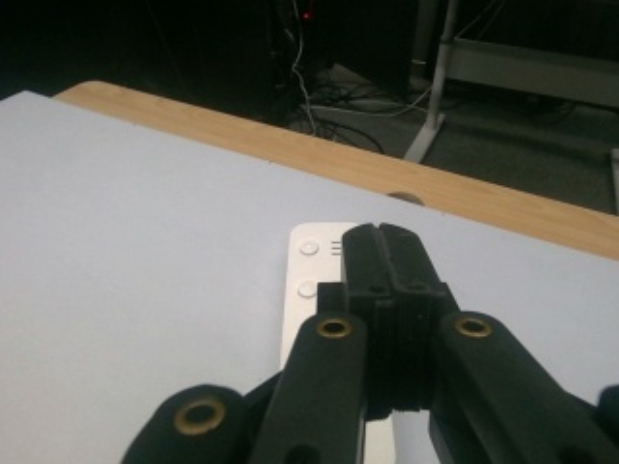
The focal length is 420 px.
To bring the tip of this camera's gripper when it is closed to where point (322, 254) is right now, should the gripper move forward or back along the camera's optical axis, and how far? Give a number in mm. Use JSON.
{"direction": "forward", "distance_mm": 229}

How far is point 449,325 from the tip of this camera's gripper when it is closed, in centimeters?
4.5

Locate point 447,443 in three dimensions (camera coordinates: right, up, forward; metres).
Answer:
(0.023, -0.035, 0.068)

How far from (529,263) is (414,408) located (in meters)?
0.342

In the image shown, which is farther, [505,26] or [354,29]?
[354,29]

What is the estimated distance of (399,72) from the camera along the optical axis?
6.244ft

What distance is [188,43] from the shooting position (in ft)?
5.168

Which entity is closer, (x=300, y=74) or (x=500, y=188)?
(x=500, y=188)

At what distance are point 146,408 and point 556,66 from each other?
180.5 centimetres

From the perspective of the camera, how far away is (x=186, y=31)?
154.9 centimetres

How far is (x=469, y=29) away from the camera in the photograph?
72.12 inches

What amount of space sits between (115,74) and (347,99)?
3.999ft

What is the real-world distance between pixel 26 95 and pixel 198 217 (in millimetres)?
401

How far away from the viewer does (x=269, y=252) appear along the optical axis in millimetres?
386

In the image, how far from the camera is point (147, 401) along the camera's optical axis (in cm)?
28.6

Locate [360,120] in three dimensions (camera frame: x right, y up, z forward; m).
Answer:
(0.256, 0.550, 2.070)

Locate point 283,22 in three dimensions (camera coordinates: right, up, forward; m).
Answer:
(-0.115, 0.943, 1.888)

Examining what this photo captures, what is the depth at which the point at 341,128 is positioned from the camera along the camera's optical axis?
2023 mm

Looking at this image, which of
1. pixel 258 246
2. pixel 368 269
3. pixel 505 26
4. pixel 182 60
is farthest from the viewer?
pixel 505 26

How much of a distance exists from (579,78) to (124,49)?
1613 mm

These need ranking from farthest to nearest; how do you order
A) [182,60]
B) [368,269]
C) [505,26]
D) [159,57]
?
[505,26], [182,60], [159,57], [368,269]

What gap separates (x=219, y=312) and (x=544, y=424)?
31.0 centimetres

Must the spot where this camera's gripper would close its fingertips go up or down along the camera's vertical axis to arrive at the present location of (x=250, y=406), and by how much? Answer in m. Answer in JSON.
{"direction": "down", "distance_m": 0.019}

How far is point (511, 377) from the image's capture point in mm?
57

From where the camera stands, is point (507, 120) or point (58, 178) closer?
point (58, 178)

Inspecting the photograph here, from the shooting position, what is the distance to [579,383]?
28.7 cm

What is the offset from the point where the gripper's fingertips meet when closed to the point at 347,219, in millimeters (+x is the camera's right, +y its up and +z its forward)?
(24, 19, 307)
